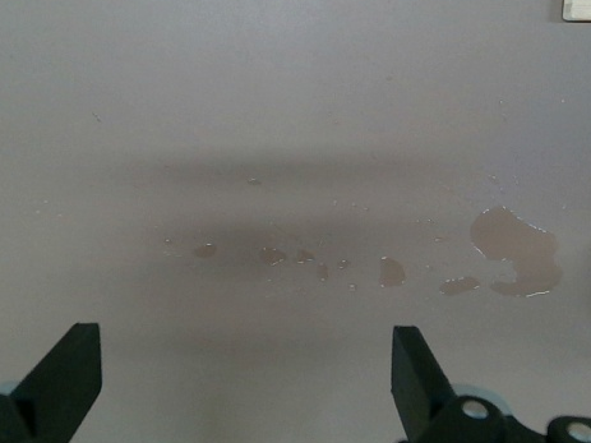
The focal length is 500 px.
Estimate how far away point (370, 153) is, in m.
0.530
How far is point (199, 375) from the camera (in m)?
0.578
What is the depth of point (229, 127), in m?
0.524
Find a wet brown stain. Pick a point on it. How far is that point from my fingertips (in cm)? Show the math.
Where the fingertips would meet: pixel (248, 336), depth ≈ 16.4 cm
Wet brown stain: pixel (503, 236), depth ≈ 54.9 cm
Forward = object depth - fingertip depth = 54.9 - 16.4 = 38.5 cm
Right of the fingertips ≈ 26.0 cm
Down from the fingertips ≈ 3.5 cm
Distance = sqrt(forward^2 + right^2 + down^2) = sqrt(38.5^2 + 26.0^2 + 3.5^2) = 46.6 cm
